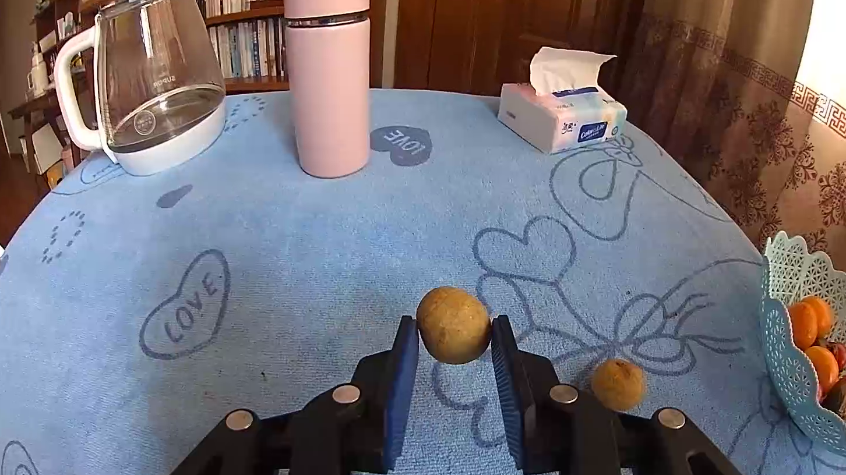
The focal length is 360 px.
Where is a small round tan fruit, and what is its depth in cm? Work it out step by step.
Location: (453, 319)
Endpoints: (441, 287), (466, 362)
Apparent span = sqrt((466 - 441)**2 + (362 - 287)**2) = 79 px
Actual span ~ 2.7 cm
Distance from the camera = focal length * actual span / apparent span = 360 * 2.7 / 79 = 12.3 cm
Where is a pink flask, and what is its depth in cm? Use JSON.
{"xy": [323, 6], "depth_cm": 19.0}
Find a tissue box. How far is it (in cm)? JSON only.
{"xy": [556, 122], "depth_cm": 32.5}
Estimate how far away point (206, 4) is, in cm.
86.9
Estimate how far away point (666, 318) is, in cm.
20.3
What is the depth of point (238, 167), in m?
0.273
